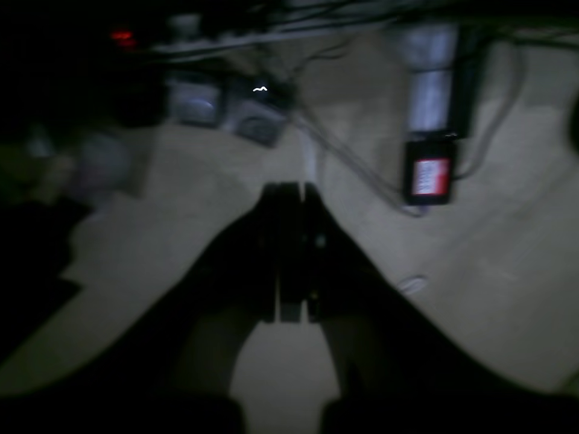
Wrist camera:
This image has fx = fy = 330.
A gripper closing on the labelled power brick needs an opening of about 4 in.
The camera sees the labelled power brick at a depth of 26 in.
